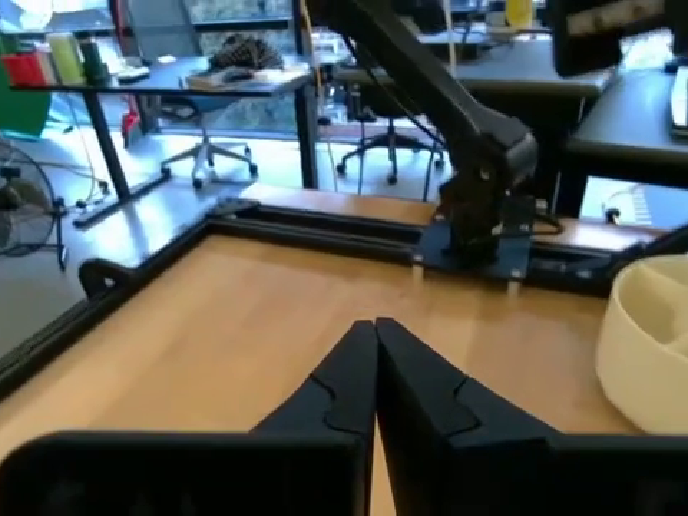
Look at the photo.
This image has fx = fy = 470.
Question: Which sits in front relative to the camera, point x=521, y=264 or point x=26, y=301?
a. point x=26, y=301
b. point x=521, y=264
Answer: b

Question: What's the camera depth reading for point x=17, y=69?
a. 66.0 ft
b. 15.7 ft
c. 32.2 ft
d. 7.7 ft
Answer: d

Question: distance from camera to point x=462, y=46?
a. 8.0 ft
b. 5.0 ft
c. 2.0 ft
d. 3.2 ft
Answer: d

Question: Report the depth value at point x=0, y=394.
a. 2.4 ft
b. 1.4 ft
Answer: b

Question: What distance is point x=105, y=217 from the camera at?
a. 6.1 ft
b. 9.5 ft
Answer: b

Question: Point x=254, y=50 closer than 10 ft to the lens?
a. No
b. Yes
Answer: b

